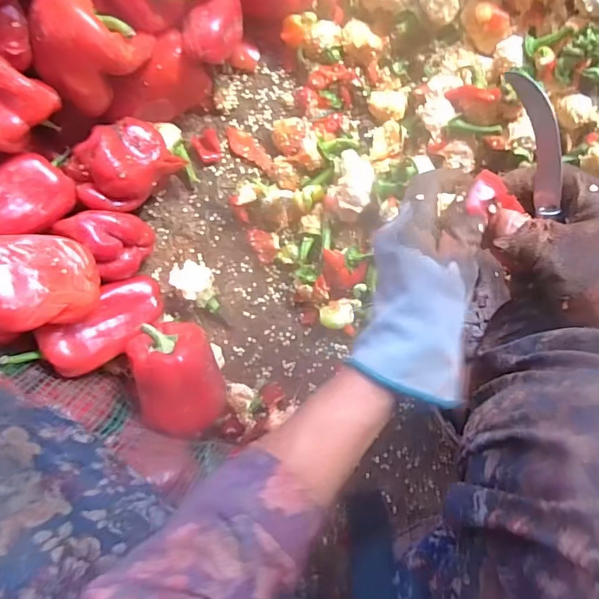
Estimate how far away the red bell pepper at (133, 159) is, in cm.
44.8
